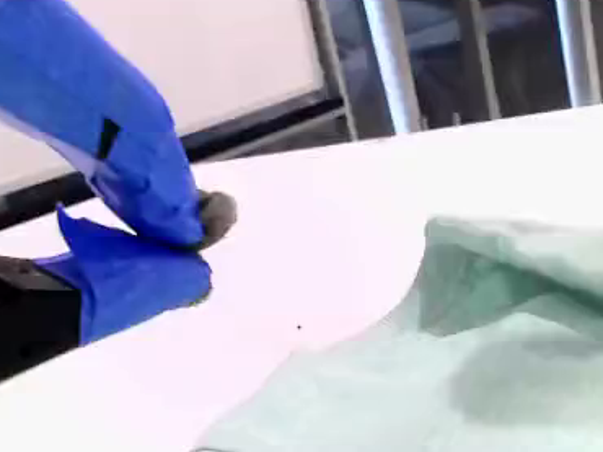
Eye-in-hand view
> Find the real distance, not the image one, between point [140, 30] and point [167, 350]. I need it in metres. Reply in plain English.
I'd say 0.924 m.
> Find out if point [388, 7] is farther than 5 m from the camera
nope
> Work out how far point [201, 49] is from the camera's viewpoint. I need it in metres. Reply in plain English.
About 1.166 m from the camera.
